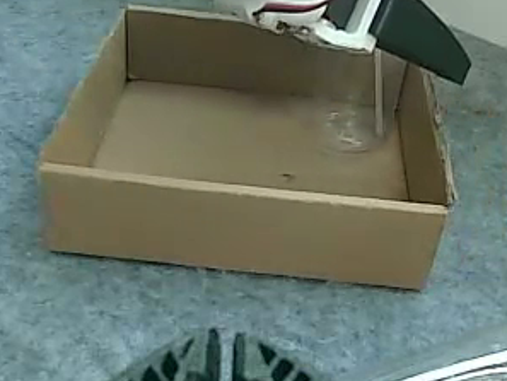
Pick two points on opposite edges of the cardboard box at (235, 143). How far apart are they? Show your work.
True size ≈ 15.7 cm
Endpoints: (57, 124), (449, 167)
Size in the image = √((449 - 57)² + (167 - 124)²) = 394 px
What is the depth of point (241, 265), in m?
0.301
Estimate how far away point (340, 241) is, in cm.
29.0
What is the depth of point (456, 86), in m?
0.450
